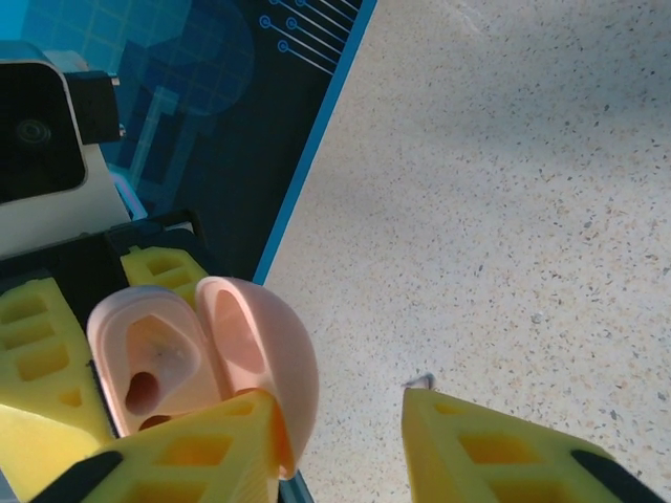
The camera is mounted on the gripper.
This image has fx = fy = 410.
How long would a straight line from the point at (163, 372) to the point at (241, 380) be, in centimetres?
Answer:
around 1.6 centimetres
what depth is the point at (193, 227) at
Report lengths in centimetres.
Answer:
around 17.7 centimetres
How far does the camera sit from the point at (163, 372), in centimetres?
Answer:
around 8.6 centimetres
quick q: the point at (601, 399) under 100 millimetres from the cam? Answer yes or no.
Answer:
no
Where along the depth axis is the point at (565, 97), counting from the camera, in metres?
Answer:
around 0.309 metres
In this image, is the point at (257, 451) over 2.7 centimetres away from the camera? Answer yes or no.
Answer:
yes
